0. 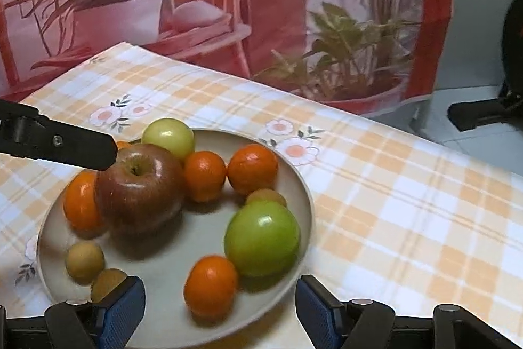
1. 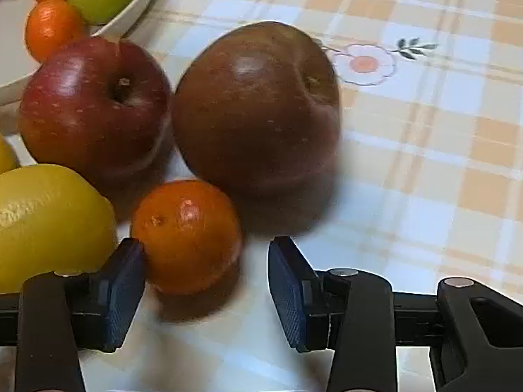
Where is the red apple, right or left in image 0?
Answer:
Left.
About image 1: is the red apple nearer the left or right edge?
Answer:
Left.
